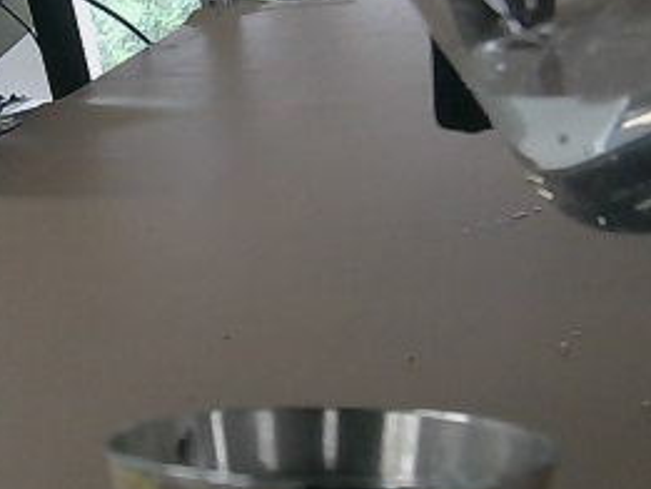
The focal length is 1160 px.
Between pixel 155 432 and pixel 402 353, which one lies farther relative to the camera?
pixel 402 353

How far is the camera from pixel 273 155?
0.82 m

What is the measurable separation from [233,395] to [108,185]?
33.7cm

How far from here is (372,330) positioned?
55.2 cm

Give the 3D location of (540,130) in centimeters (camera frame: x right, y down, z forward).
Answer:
(2.9, -1.6, 16.2)

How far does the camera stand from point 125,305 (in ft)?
2.02

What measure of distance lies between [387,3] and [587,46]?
1103 mm

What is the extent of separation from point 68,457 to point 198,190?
31.6 centimetres

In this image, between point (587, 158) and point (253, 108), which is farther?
point (253, 108)

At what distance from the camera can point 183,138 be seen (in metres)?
0.89

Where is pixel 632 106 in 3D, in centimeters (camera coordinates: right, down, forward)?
(4.0, -1.8, 15.6)

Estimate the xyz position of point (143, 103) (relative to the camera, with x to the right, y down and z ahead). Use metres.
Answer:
(-0.158, -0.122, 0.998)

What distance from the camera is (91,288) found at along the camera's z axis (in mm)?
644

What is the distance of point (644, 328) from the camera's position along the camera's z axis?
0.52 meters

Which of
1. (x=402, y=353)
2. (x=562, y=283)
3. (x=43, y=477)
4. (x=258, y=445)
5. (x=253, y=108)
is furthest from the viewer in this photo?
(x=253, y=108)

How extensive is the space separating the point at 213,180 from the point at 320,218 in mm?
119

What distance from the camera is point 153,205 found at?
75.7cm

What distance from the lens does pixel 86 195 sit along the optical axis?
0.79 m

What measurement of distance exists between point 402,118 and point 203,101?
0.20 metres

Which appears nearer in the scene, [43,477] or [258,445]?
[258,445]

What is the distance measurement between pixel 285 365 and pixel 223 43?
0.69 metres

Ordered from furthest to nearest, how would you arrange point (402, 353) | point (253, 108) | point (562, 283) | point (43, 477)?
point (253, 108) > point (562, 283) > point (402, 353) > point (43, 477)

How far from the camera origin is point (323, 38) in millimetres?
1130
